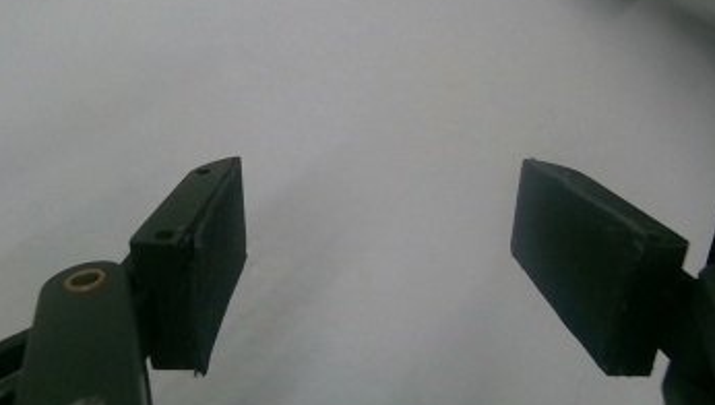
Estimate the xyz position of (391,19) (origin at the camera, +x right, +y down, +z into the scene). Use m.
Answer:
(0.019, -0.102, 0.246)

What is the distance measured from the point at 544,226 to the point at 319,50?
154 mm

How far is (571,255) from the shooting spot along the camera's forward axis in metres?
0.091

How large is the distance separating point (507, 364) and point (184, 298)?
141 mm

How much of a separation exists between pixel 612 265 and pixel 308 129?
0.139 m

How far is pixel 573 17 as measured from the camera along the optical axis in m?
0.303

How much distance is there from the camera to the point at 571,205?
0.301 feet

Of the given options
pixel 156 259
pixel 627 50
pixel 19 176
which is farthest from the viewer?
pixel 627 50

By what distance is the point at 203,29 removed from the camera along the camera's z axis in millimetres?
202

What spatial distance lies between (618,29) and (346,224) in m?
0.263

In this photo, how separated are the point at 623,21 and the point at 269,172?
11.36 inches

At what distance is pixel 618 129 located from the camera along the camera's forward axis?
26.2 cm

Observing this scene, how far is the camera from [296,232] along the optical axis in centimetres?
17.1

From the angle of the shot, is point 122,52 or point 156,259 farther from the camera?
point 122,52

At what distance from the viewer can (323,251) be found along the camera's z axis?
171 millimetres

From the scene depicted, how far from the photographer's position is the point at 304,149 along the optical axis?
189 millimetres

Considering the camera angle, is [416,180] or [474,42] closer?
[416,180]

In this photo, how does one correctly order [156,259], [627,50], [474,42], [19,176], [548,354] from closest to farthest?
[156,259], [19,176], [548,354], [474,42], [627,50]

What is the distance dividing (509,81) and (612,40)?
0.360 ft

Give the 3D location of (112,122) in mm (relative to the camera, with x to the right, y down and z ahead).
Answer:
(-95, -31, 168)

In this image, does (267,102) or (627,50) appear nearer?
(267,102)

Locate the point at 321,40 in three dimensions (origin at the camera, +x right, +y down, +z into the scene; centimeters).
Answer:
(-1.8, -8.2, 22.2)

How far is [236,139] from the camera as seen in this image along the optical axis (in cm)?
18.1
